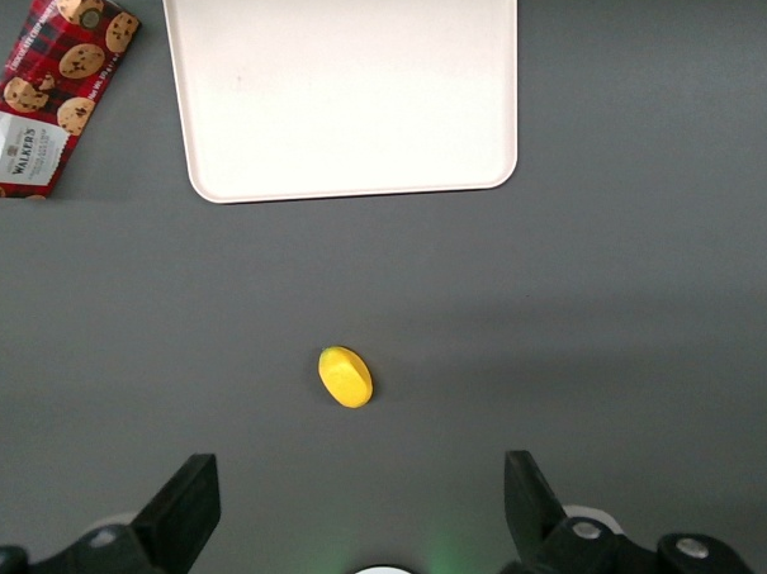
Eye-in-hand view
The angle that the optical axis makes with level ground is 77 degrees.
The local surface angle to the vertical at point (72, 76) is 10 degrees.
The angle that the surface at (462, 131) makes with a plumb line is 89 degrees.
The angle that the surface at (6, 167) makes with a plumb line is 8 degrees.
